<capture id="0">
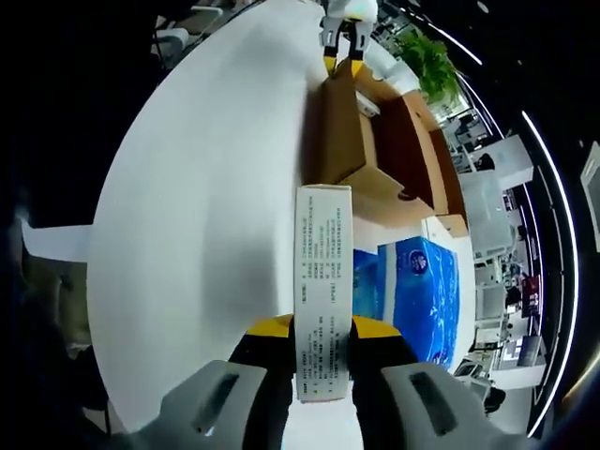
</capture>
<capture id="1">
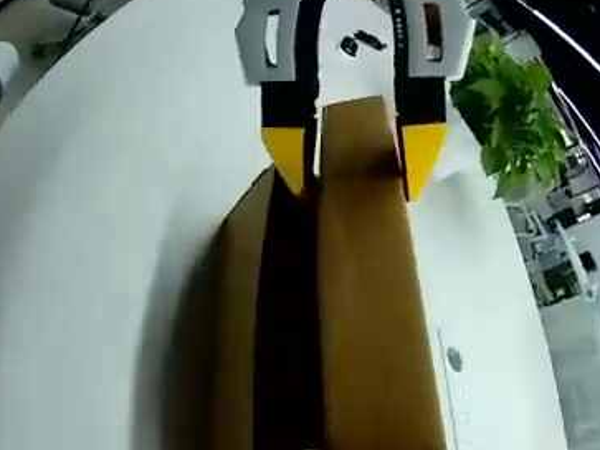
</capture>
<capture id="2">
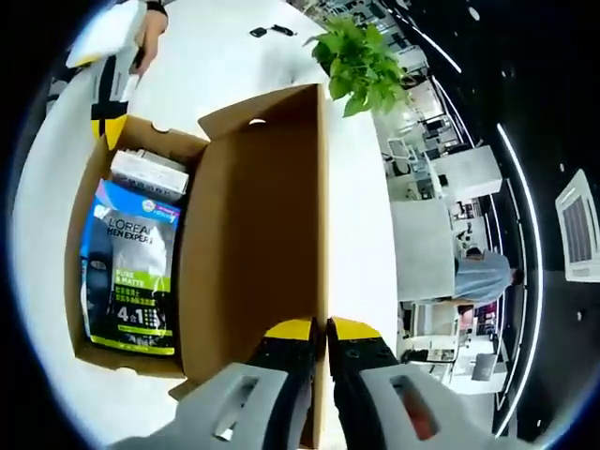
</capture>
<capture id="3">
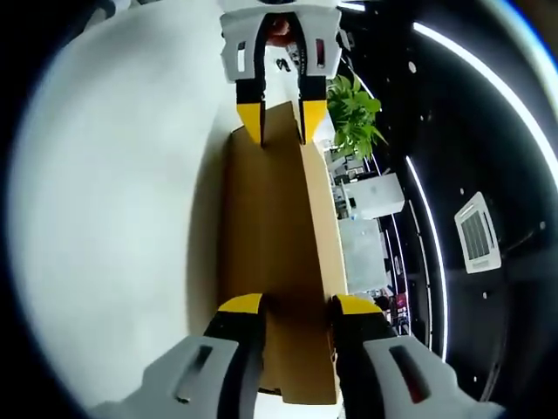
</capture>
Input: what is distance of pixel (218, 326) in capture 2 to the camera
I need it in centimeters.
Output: 15 cm
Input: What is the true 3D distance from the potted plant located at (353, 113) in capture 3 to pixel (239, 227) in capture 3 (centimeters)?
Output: 65 cm
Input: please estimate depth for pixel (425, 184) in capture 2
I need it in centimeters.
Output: 307 cm
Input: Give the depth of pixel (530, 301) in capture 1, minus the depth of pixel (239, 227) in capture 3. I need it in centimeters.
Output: 63 cm
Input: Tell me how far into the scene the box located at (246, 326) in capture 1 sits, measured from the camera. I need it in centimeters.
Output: 18 cm
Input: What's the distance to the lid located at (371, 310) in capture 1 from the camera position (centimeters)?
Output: 12 cm
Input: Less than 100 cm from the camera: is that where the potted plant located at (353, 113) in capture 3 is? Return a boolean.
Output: True
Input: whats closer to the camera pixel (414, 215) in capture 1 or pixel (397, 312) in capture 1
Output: Pixel (397, 312) in capture 1
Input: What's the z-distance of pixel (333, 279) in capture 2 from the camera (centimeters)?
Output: 48 cm
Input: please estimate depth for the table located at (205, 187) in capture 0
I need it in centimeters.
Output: 17 cm
